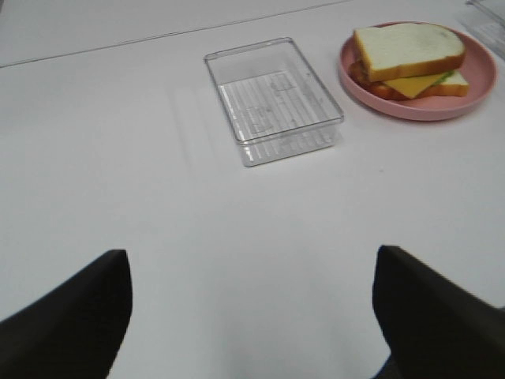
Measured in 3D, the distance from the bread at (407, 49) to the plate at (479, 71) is 11.2 centimeters.
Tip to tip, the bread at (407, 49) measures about 13.7 centimeters.
